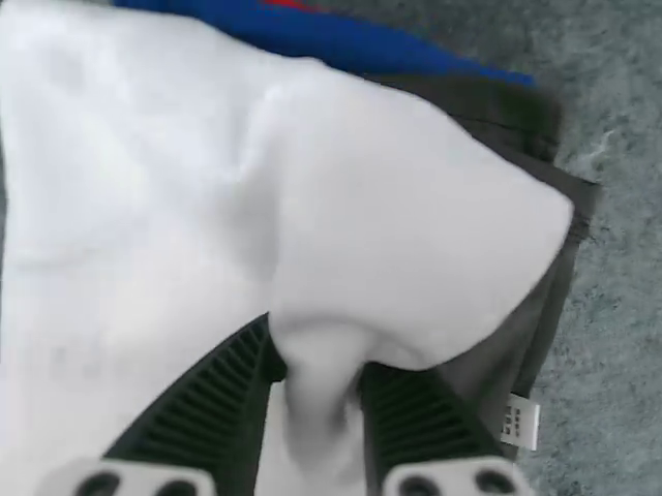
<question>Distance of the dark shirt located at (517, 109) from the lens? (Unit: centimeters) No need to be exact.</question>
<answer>about 14 cm</answer>
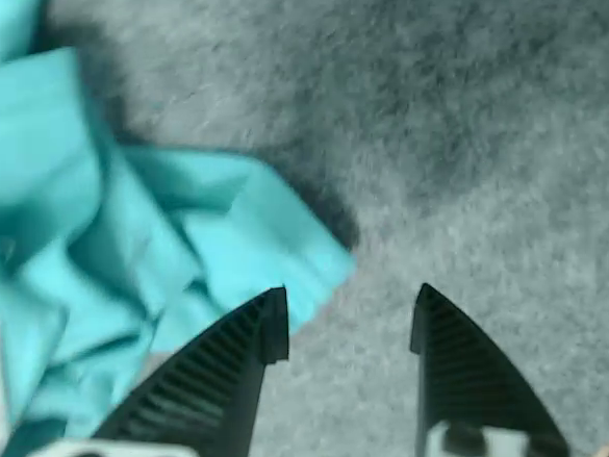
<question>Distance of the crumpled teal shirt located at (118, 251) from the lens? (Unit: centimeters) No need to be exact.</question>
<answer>about 14 cm</answer>
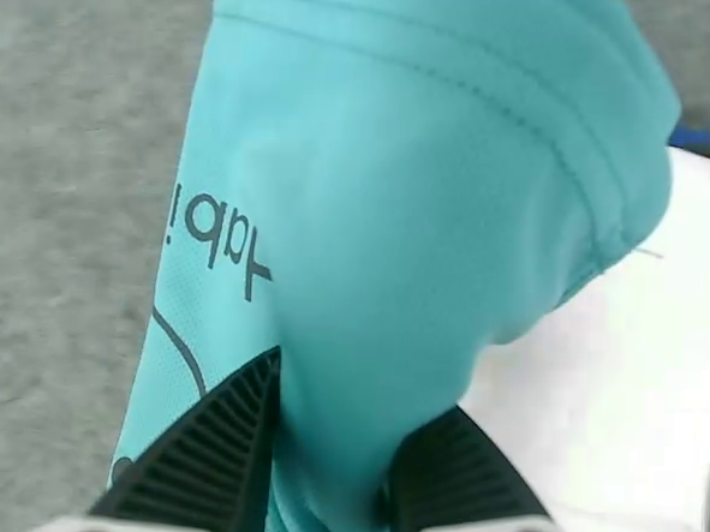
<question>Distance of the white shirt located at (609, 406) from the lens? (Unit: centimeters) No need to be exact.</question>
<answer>about 21 cm</answer>
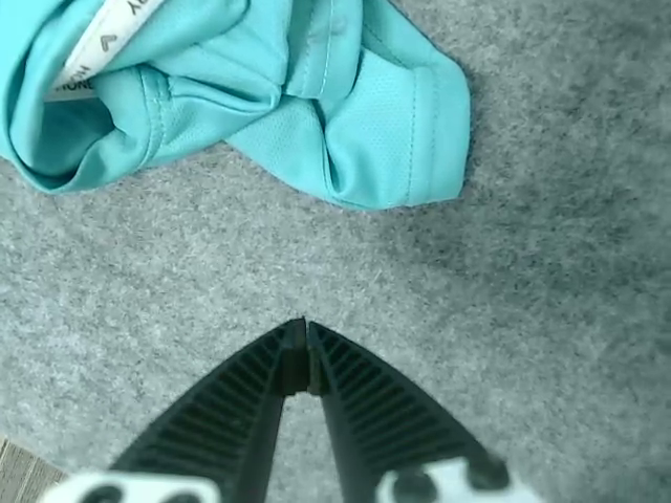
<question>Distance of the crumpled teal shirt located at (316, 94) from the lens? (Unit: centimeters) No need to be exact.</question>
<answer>about 15 cm</answer>
